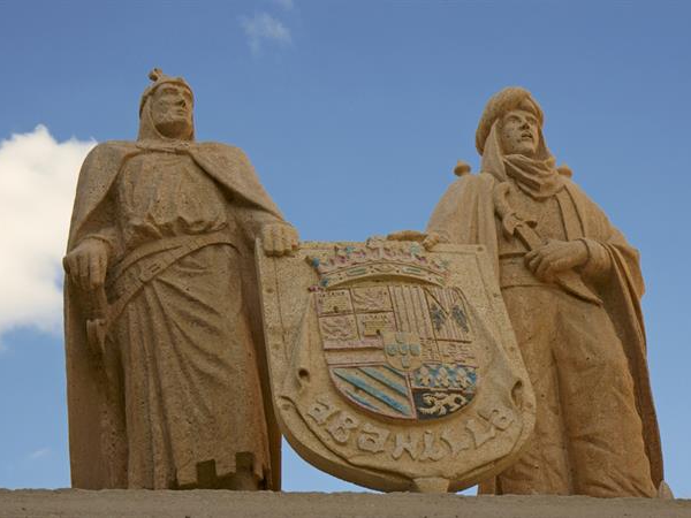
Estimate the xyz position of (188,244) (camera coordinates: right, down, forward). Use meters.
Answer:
(-0.83, -0.08, 8.39)

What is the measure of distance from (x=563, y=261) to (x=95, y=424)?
106 inches

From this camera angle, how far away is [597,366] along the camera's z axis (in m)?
8.69

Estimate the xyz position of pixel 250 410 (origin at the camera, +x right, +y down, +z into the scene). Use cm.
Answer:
(-48, 76, 802)

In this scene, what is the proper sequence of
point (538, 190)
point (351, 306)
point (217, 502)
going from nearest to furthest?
1. point (217, 502)
2. point (351, 306)
3. point (538, 190)

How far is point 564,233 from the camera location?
358 inches

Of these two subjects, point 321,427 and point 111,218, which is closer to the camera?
point 321,427

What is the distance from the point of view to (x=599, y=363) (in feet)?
28.5

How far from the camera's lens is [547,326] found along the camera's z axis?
8.78m

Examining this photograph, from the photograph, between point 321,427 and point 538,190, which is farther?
point 538,190

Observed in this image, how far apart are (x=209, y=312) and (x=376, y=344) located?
122 centimetres

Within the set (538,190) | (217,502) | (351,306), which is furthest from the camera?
(538,190)

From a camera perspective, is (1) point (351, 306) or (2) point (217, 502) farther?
(1) point (351, 306)

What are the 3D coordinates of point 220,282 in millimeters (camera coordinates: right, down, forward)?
(-651, 123, 8312)

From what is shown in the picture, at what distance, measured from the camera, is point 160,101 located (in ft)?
29.8

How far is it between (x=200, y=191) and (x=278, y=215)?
0.46 m

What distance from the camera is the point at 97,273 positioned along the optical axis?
8133 mm

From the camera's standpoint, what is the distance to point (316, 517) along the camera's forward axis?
20.8 feet

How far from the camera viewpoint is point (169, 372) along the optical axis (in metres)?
8.04

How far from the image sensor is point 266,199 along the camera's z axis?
28.4 ft

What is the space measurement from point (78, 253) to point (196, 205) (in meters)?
0.73

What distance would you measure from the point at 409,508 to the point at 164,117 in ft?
11.0

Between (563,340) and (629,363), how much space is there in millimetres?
423
